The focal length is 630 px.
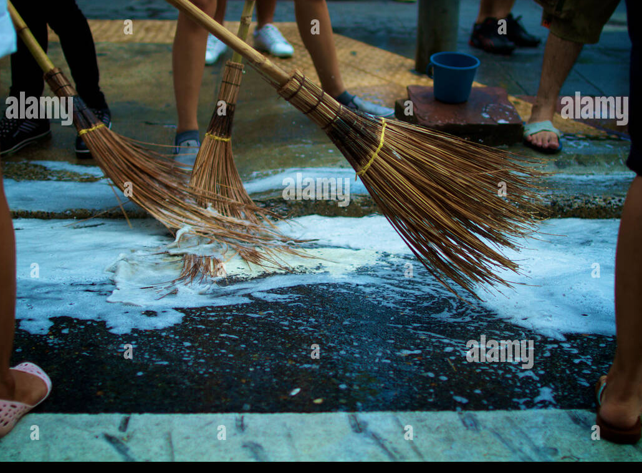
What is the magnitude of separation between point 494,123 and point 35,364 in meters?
2.00

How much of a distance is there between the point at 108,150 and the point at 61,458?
1188 millimetres

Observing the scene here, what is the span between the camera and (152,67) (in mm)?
3592

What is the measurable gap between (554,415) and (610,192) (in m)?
1.30

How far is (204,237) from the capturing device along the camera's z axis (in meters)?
2.05

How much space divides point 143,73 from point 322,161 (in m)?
1.45

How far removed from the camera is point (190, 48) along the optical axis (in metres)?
2.43

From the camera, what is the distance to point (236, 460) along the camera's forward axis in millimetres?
1254

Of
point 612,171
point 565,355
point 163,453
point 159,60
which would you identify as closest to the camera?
point 163,453

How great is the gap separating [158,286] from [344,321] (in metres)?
0.56

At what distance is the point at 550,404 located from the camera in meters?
1.44

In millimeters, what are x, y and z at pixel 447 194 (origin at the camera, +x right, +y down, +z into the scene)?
(364, -121, 1818)

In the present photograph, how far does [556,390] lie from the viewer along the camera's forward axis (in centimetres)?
149

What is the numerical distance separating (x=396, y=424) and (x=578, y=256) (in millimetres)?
1040

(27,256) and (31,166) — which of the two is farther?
(31,166)

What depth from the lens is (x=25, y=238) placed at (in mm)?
2114

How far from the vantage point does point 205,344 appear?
160cm

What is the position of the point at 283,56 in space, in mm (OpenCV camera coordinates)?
(-209, -1013, 3536)

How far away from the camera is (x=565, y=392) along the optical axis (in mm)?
1483

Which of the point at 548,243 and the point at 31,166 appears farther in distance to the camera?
the point at 31,166

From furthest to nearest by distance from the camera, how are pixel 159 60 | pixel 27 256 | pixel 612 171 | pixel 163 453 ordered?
pixel 159 60
pixel 612 171
pixel 27 256
pixel 163 453

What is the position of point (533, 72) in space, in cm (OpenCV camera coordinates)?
(124, -95, 367)

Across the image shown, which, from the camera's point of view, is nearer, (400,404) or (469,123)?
(400,404)
